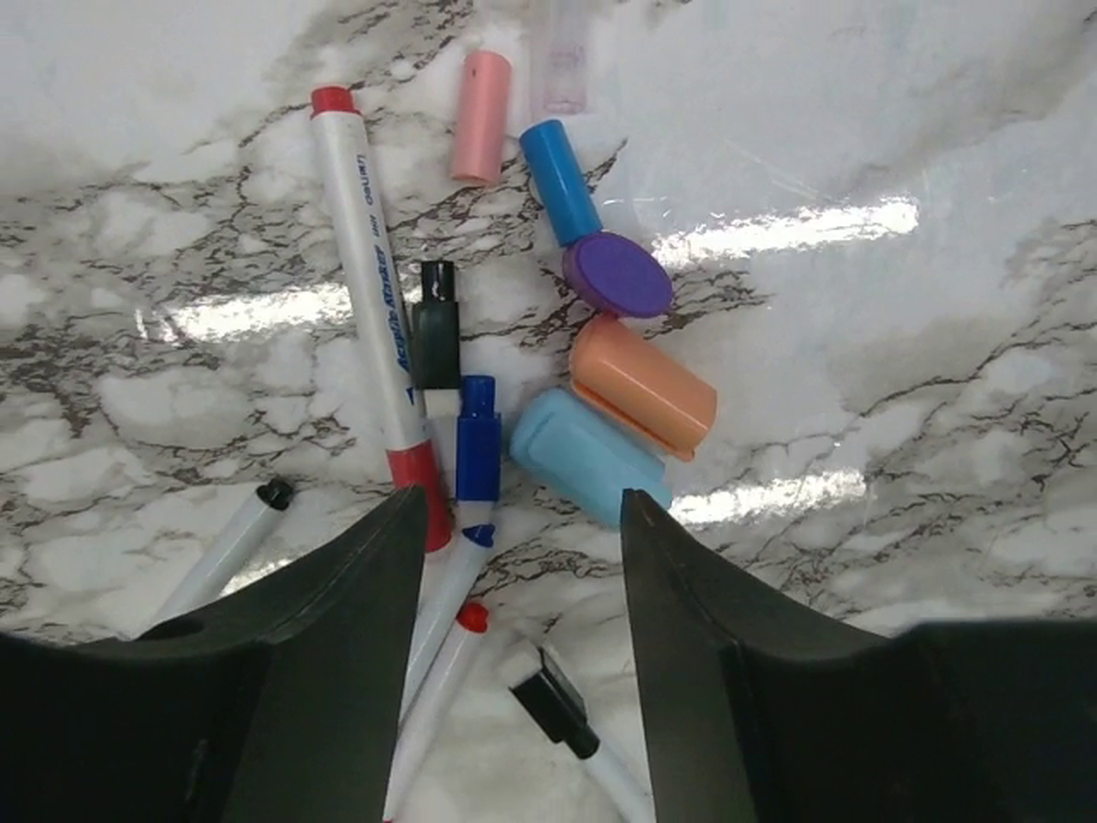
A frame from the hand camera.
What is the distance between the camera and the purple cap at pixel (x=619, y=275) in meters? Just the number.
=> 0.156
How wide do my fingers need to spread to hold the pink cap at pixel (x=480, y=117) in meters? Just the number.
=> 0.013
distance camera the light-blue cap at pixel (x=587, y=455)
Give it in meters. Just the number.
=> 0.175
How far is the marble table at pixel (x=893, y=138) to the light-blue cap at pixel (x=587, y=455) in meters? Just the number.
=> 0.123
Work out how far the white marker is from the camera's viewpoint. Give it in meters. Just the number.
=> 0.174
